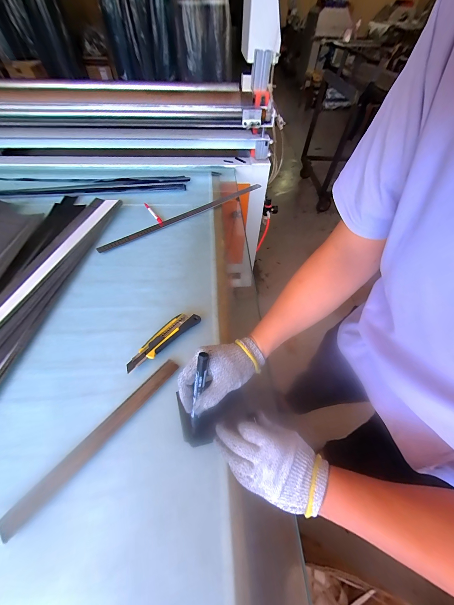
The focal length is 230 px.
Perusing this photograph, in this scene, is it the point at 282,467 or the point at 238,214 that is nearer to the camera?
the point at 282,467

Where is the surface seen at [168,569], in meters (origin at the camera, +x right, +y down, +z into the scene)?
(-0.073, 0.336, 0.283)

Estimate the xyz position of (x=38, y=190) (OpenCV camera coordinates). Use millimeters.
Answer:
(-700, -417, 837)

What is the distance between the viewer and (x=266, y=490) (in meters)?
0.290

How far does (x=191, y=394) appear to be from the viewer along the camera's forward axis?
0.313 meters

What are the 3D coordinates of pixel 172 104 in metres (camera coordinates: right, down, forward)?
(-0.204, -0.750, 0.853)

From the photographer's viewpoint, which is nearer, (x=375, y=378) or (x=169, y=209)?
(x=375, y=378)

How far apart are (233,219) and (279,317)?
95.3 centimetres

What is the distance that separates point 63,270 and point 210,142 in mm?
778

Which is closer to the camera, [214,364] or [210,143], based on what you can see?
[214,364]

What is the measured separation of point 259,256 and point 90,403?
5.109 feet

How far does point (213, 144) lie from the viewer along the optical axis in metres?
0.946

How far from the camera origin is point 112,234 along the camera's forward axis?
65.5cm

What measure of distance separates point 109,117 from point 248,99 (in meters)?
0.542

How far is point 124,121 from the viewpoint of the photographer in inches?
34.30

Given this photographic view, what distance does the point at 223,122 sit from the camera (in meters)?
0.893

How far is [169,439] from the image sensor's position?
0.363 m

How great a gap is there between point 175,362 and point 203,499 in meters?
0.209

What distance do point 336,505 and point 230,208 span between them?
110.8cm

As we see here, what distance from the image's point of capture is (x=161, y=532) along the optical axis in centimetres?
30.4

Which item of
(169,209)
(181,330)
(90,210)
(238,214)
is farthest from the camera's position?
(238,214)

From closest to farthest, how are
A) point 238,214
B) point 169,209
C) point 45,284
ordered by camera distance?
point 45,284
point 169,209
point 238,214

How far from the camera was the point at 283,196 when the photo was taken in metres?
2.425
